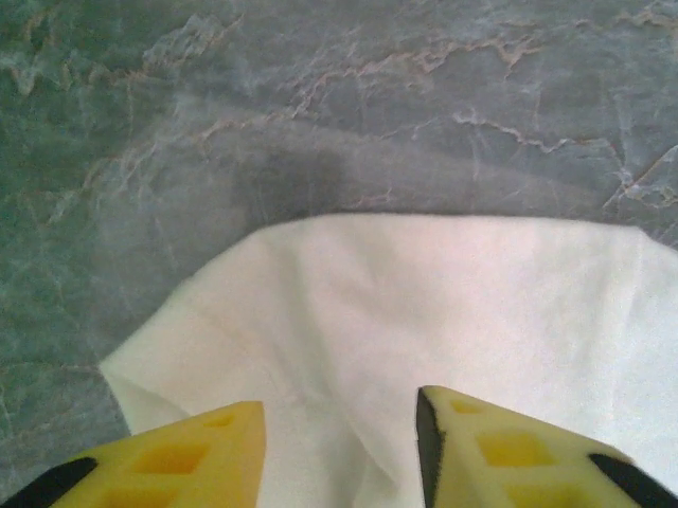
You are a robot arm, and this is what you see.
* **the point at x=411, y=368 range from camera:** 12.4cm
* **depth of the point at x=177, y=365:** 11.3cm
* **camera range to the point at x=466, y=424:** 7.3cm
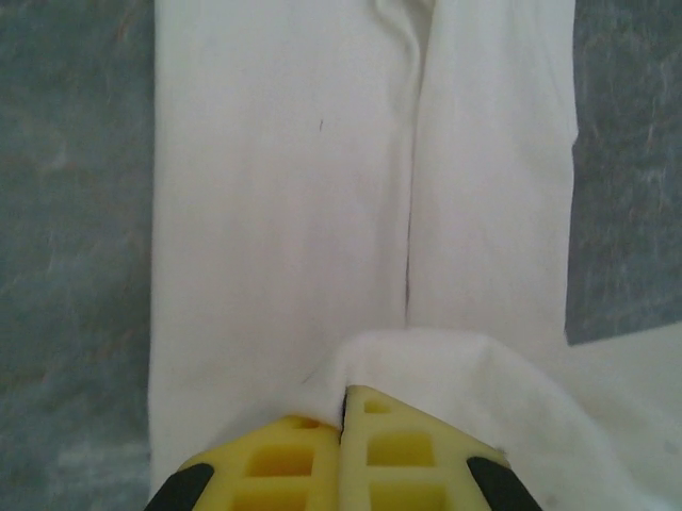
* **the point at x=245, y=149 range from camera:** 18.1cm
* **depth of the point at x=101, y=326:** 16.4cm
* **camera range to the point at x=290, y=456:** 7.2cm
